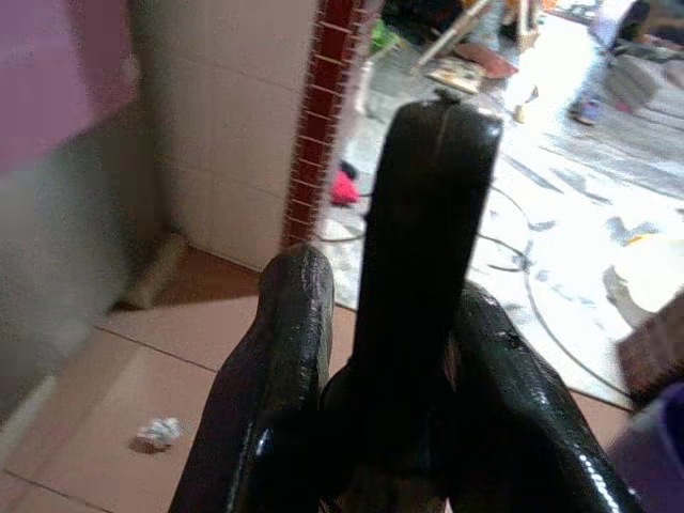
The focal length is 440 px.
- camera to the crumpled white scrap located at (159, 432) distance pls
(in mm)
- approx. 783 mm
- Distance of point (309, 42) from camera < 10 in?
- nope
